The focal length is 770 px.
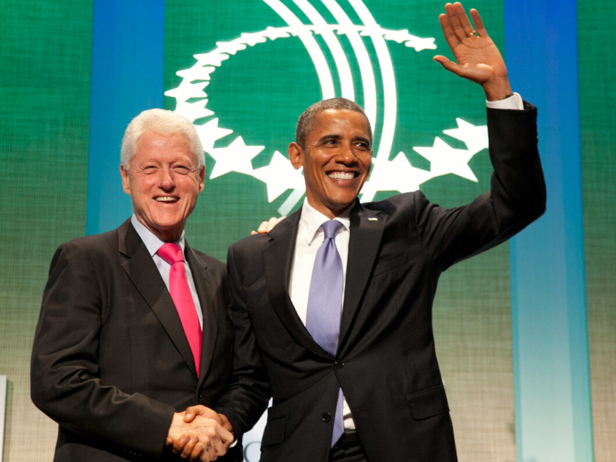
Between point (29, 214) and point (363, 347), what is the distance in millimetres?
2063

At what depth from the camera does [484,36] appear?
6.47ft

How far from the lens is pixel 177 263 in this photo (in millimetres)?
2107

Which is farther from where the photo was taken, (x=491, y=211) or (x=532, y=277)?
(x=532, y=277)

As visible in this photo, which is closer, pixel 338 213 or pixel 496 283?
pixel 338 213

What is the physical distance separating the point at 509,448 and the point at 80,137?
2.28 metres

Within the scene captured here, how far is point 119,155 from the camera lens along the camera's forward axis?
344cm

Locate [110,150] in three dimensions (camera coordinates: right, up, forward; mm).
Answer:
(-870, 355, 3403)

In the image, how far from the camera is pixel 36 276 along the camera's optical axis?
336cm

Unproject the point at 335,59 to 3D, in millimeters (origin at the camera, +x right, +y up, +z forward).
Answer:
(122, 769, 3464)

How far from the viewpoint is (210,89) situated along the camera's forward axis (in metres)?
3.44

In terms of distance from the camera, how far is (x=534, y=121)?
1.90 meters

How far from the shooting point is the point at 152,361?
1933mm

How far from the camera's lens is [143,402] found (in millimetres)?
1820

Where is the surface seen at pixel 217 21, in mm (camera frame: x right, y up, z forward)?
(-408, 947, 3497)

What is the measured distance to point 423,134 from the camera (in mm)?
3443

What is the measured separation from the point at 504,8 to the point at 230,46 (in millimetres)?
1261

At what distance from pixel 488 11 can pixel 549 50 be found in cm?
33

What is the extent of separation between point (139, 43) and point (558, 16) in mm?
1897

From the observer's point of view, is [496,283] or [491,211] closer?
[491,211]

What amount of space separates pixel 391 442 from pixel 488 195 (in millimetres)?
677
